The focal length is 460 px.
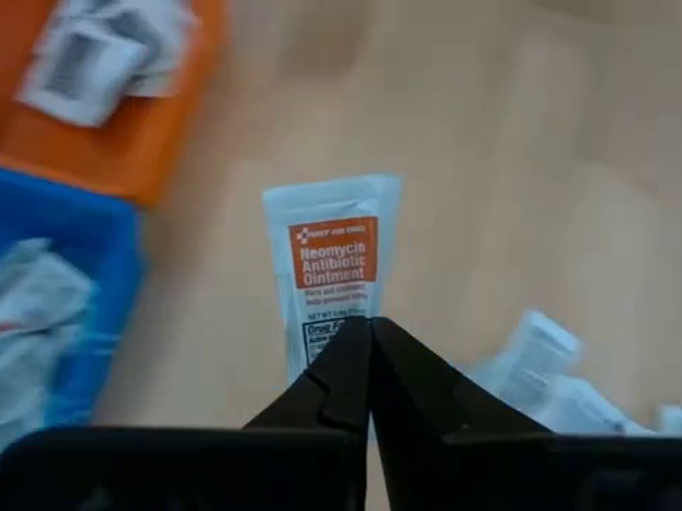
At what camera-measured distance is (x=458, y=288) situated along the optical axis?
0.24m

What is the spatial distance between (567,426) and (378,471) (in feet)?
0.31

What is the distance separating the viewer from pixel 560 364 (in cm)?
23.7

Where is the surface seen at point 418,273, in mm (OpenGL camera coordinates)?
(40, -9, -244)

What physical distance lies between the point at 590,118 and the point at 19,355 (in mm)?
332

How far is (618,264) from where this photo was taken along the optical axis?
255mm

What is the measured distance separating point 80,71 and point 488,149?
229mm

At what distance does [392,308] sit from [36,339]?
0.17m

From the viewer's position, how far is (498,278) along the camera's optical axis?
0.810 ft

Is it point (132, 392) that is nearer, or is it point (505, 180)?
point (132, 392)

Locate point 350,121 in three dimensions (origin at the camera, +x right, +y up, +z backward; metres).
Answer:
(0.005, 0.077, -0.265)

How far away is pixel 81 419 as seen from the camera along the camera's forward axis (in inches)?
7.81

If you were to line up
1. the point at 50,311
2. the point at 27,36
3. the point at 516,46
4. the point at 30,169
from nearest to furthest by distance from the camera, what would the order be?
the point at 30,169 < the point at 50,311 < the point at 27,36 < the point at 516,46

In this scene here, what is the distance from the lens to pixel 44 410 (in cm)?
20.4

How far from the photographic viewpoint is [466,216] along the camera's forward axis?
25.5 cm

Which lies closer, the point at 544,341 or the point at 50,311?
the point at 50,311

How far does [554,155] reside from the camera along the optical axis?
27.0 cm

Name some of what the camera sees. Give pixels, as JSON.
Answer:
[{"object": "orange label", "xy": [334, 263]}]
